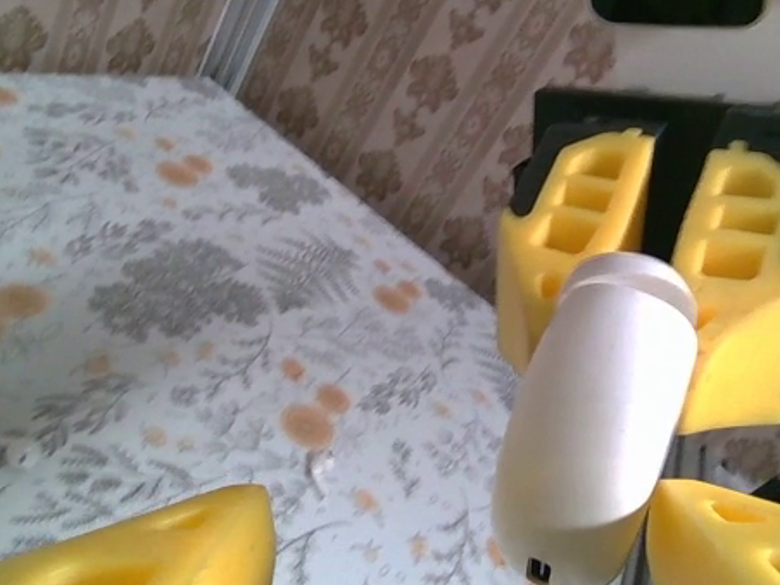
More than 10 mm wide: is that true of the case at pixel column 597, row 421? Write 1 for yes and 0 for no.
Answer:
1
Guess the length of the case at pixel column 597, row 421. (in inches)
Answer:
1.8 in
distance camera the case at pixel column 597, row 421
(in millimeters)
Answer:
83 mm
